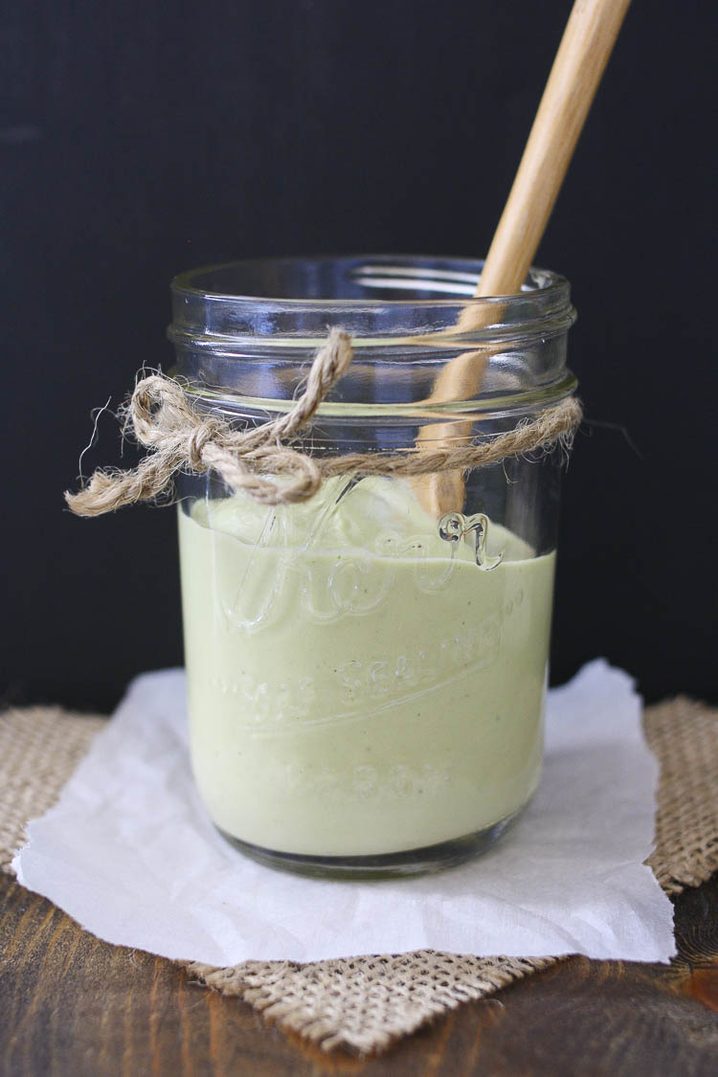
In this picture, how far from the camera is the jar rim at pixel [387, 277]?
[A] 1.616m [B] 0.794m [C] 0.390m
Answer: [C]
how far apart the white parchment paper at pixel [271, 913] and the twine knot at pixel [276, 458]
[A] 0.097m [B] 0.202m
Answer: [A]
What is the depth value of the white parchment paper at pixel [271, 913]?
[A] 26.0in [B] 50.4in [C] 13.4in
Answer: [C]
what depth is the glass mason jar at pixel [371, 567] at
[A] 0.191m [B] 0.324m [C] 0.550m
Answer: [B]
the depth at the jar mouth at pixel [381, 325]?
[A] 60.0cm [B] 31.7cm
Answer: [B]
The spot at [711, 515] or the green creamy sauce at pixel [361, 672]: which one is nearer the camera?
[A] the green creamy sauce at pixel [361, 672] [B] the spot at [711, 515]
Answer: [A]
